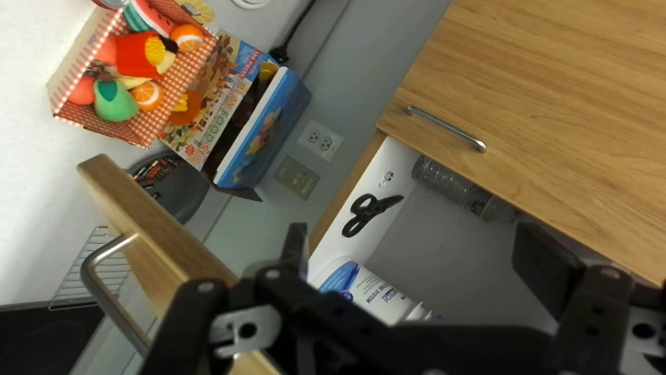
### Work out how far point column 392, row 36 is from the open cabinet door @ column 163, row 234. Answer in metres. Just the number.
0.878

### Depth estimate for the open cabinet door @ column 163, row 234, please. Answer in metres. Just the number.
0.190

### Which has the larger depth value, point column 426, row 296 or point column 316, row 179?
point column 316, row 179

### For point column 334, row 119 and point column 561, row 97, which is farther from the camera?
point column 334, row 119

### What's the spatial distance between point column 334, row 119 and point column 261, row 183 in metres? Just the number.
0.252

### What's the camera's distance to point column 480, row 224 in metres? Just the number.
0.735

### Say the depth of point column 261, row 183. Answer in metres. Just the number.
1.000

